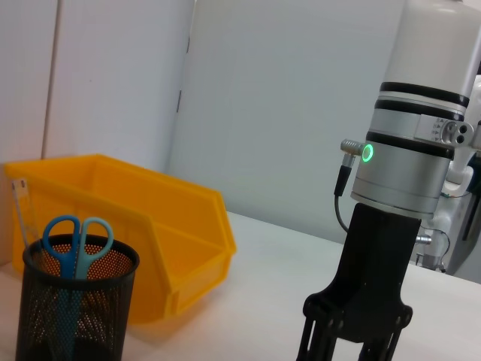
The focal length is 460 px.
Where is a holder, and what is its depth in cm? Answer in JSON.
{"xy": [74, 308], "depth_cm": 31.5}
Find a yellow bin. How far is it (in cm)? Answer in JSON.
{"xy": [173, 226], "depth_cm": 55.1}
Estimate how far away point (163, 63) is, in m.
0.801
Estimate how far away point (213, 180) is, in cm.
91.1
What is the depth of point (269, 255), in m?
0.699
